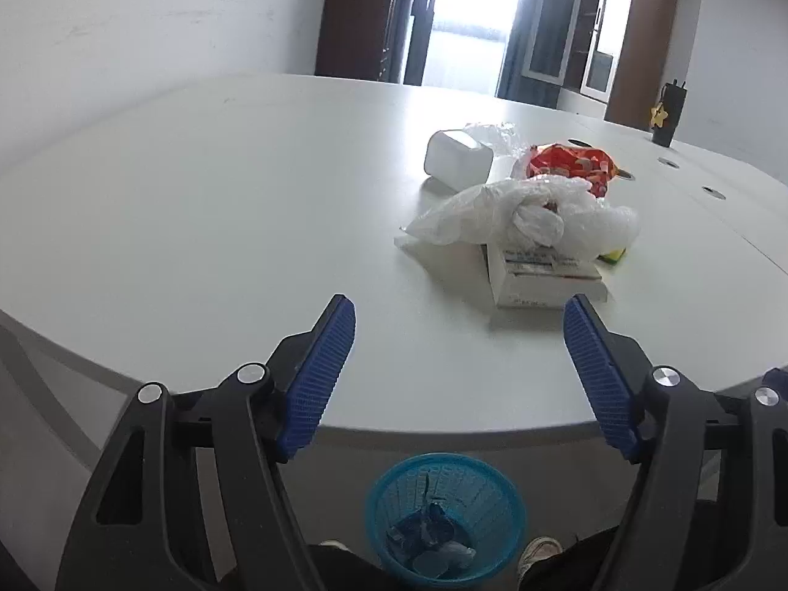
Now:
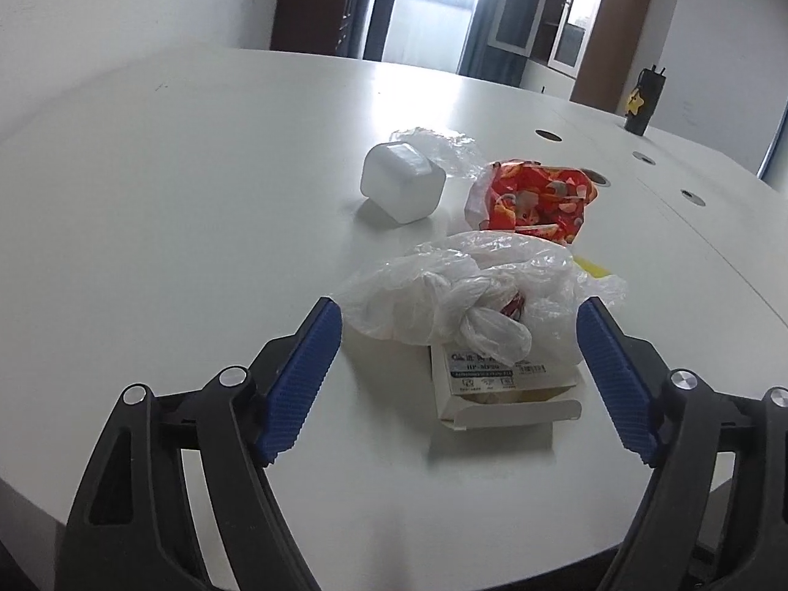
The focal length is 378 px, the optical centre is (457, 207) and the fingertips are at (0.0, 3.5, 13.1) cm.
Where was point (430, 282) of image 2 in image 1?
[489, 191]
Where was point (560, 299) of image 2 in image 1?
[583, 205]
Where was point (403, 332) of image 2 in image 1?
[469, 234]
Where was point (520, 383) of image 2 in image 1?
[558, 269]
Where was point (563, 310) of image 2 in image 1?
[585, 209]
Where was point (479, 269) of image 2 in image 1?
[524, 184]
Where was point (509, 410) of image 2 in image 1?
[551, 283]
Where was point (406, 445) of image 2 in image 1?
[471, 320]
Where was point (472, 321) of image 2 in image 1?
[520, 214]
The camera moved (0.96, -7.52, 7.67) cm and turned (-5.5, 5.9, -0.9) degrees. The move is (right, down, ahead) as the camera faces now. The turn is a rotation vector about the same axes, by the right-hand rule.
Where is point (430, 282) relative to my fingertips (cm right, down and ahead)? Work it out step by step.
In image 1: (489, 191)
Lens distortion: small
Corrected for the turn = (489, 191) rotated by (5.5, -5.9, 0.9) degrees = (451, 155)
Disparity in y = 155 − 282 = -127 px
Pixels from centre = 155 − 207 = -52 px
Depth = (focal length × move down − pixels from centre × move ahead) / disparity = (378 × (-7.52) − (-52) × 7.67) / (-127) = (-2842.56 − (-398.84)) / (-127) = -2443.72 / (-127) = 19.2 cm
Right of the camera = (x − centre x) × depth / focal length = (430 − 457) × 19.2 / 378 = -1.4 cm
Down from the camera = (y − centre y) × depth / focal length = (282 − 207) × 19.2 / 378 = 3.8 cm
From the fingertips = (right, down, depth) − fingertips = (-1.4, 3.8, 19.2) − (0.0, 3.5, 13.1) = (-1.4, 0.3, 6.1) cm
Between the fingers? no
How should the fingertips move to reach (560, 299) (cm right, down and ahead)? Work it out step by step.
In image 1: (583, 205)
Lens distortion: small
Corrected for the turn = (583, 205) rotated by (5.5, -5.9, 0.9) degrees = (542, 171)
Disparity in y = 171 − 299 = -128 px
Pixels from centre = 171 − 207 = -36 px
Depth = (focal length × move down − pixels from centre × move ahead) / disparity = (378 × (-7.52) − (-36) × 7.67) / (-128) = (-2842.56 − (-276.12)) / (-128) = -2566.44 / (-128) = 20.1 cm
Right of the camera ≈ 5.7 cm
Down from the camera ≈ 5.1 cm
From the fingertips = (right, down, depth) − fingertips = (5.7, 5.1, 20.1) − (0.0, 3.5, 13.1) = (5.7, 1.6, 7.0) cm
Between the fingers? no
